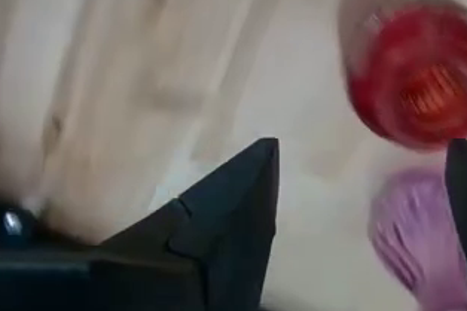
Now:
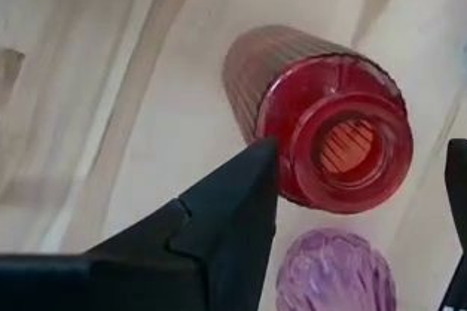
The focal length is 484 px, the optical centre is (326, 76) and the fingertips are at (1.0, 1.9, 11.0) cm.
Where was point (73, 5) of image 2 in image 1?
out of view
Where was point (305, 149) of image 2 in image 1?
[394, 90]
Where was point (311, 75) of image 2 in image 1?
[409, 21]
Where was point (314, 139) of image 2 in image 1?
[403, 82]
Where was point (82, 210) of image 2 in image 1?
[212, 119]
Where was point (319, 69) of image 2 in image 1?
[417, 16]
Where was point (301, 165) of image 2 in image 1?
[389, 105]
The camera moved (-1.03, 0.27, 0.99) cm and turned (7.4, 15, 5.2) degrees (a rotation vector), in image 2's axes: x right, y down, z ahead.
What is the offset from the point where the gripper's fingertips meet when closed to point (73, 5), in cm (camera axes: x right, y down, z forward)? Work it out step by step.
Same point in image 1: out of view, so can't triangulate
Depth ≈ 22.7 cm
Right of the camera ≈ -12.0 cm
Down from the camera ≈ -3.4 cm
From the fingertips = (right, down, depth) − fingertips = (-12.0, -3.4, 22.7) − (1.0, 1.9, 11.0) = (-13.0, -5.3, 11.7) cm
If I closed now, would that point be between the fingertips? no
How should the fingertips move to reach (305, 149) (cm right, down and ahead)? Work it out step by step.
Same point in image 1: (394, 90)
Lens distortion: small
Corrected for the turn = (394, 90) rotated by (-7.4, -15, -5.2) degrees = (270, 153)
Parallax in x = 270 − 305 = -35 px
Pixels from centre = 270 − 326 = -56 px
Depth = (focal length × move right − pixels from centre × move ahead) / parallax = (484 × (-1.03) − (-56) × 0.99) / (-35) = (-498.52 − (-55.44)) / (-35) = -443.08 / (-35) = 12.7 cm
Right of the camera = (x − centre x) × depth / focal length = (305 − 326) × 12.7 / 484 = -0.6 cm
Down from the camera = (y − centre y) × depth / focal length = (149 − 76) × 12.7 / 484 = 1.9 cm
From the fingertips = (right, down, depth) − fingertips = (-0.6, 1.9, 12.7) − (1.0, 1.9, 11.0) = (-1.6, 0.0, 1.7) cm
If I closed now, would that point be between the fingertips? no
